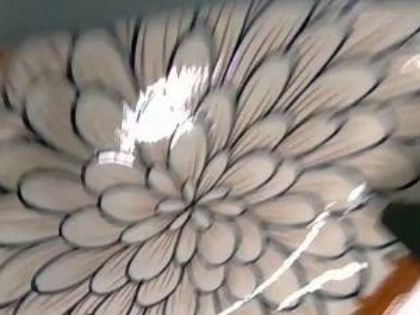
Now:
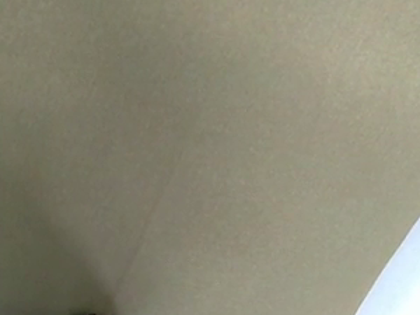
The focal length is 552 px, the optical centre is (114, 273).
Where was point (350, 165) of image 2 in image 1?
out of view
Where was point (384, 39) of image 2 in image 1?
out of view
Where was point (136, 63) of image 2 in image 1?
out of view
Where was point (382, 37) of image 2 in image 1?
out of view
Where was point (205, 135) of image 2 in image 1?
out of view
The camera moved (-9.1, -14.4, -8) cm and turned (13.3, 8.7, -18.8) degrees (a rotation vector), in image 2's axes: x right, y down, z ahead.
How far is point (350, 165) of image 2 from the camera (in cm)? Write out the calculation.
Match in image 1: out of view, so can't triangulate
Depth by eye ≈ 14.1 cm
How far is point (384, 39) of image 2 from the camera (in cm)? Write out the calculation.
Match in image 1: out of view, so can't triangulate
Depth by eye ≈ 12.4 cm
